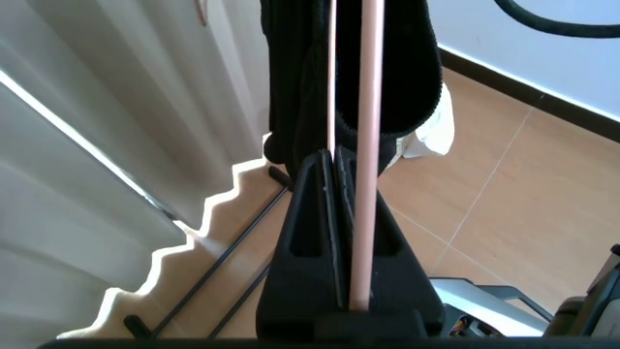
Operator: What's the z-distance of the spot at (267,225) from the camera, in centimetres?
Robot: Roughly 126.6 centimetres from the viewpoint.
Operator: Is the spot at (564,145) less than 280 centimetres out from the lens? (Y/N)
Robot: Y
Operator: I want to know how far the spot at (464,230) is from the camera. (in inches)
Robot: Around 48.4 inches.
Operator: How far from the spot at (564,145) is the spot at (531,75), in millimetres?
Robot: Somewhere around 358 millimetres.
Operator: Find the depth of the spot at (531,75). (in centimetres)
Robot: The camera is 124.8 centimetres from the spot at (531,75).
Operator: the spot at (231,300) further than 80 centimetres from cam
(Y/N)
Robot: Y
